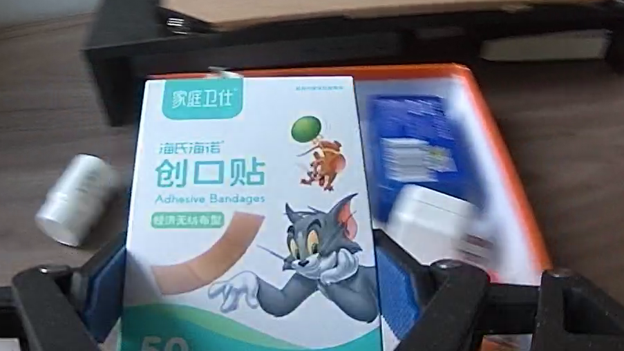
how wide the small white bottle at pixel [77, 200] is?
It measures about 3.7 cm.
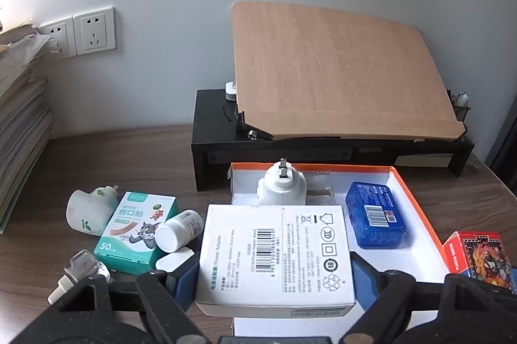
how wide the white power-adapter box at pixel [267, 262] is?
It measures about 7.1 cm.
